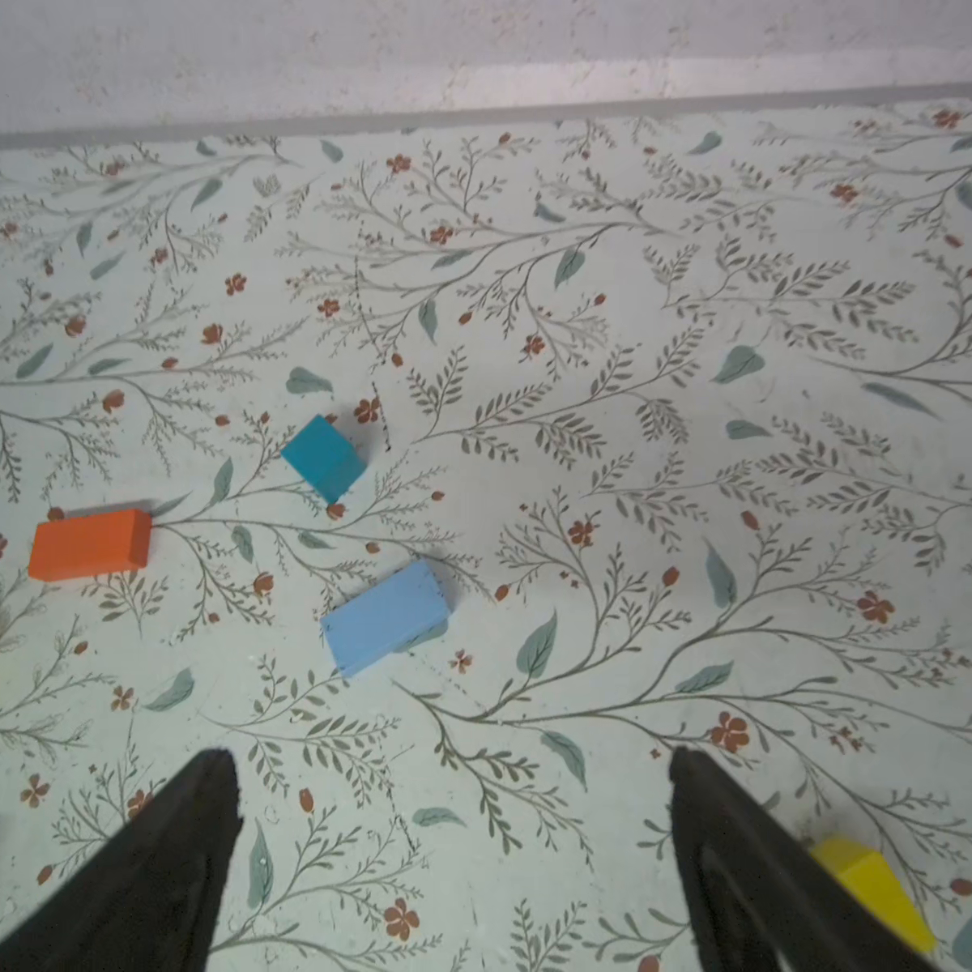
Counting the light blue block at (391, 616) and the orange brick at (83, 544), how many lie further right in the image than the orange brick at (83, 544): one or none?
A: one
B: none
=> A
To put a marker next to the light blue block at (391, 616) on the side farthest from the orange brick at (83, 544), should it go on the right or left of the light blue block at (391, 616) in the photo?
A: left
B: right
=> B
